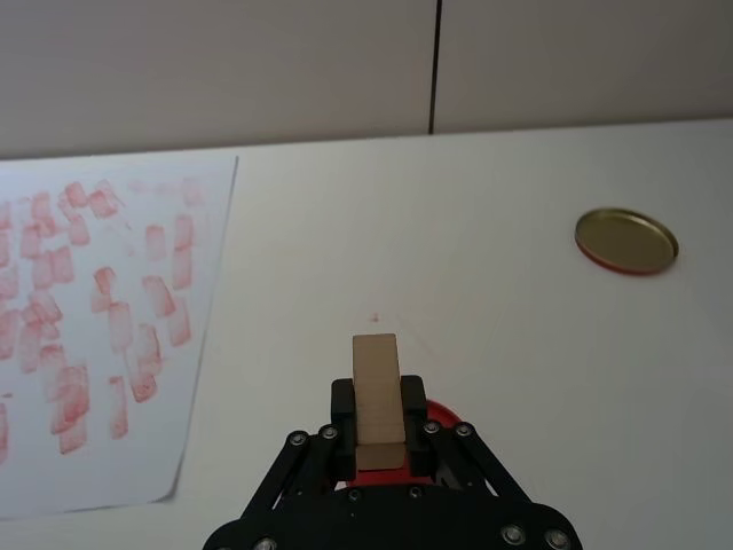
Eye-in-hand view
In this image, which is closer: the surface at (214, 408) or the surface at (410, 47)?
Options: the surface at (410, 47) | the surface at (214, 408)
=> the surface at (214, 408)
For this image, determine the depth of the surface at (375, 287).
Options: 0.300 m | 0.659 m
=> 0.300 m
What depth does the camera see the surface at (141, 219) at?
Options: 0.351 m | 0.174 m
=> 0.351 m
